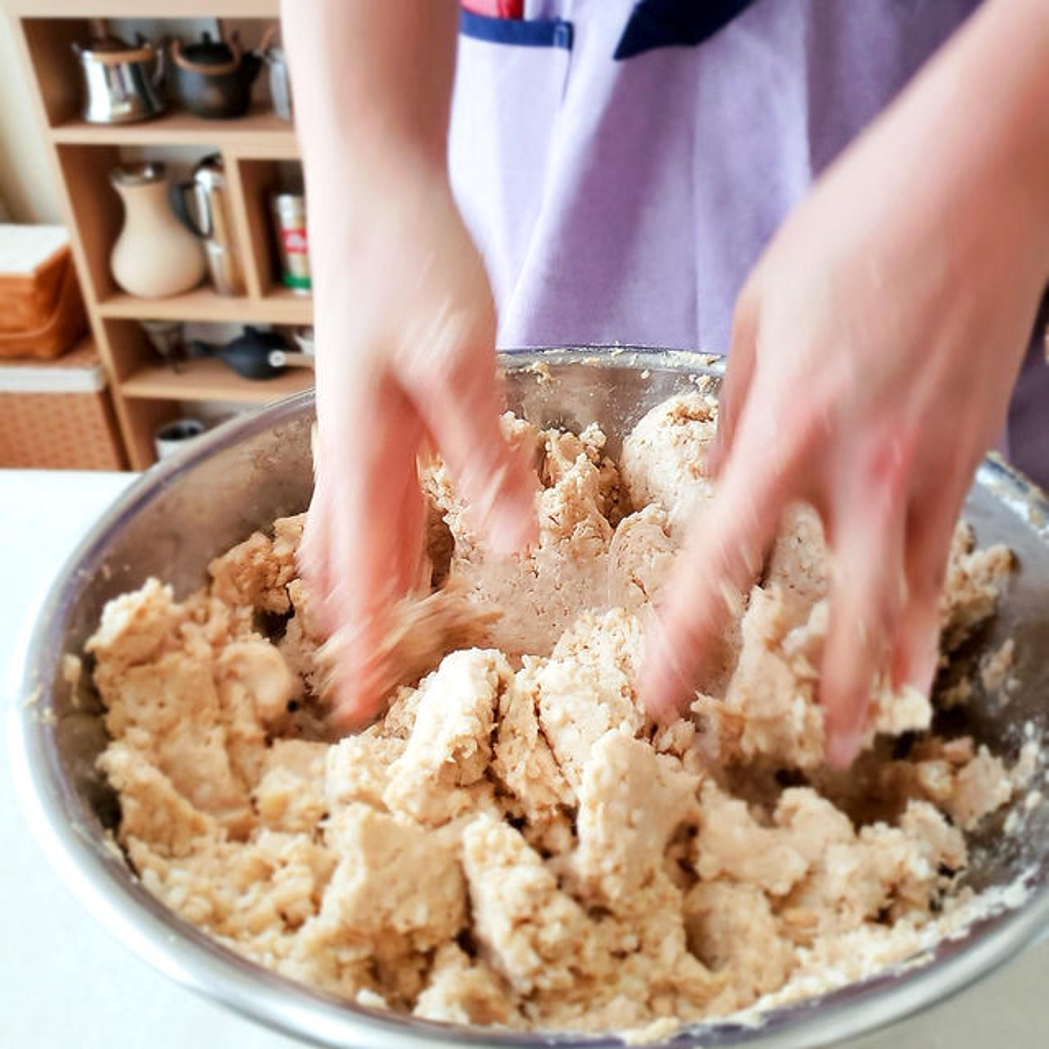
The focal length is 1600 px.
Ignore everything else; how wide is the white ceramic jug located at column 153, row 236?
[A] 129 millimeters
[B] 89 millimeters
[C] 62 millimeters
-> A
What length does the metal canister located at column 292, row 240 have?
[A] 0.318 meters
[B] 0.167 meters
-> B
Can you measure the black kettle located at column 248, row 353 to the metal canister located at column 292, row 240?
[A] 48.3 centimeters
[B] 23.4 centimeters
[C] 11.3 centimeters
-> B
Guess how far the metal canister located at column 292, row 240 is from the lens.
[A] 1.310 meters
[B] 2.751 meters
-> B
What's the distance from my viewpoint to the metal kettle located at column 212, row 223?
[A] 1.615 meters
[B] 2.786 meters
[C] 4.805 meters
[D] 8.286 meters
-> B
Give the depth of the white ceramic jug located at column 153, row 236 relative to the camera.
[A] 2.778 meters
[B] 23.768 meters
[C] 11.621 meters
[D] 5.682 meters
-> A
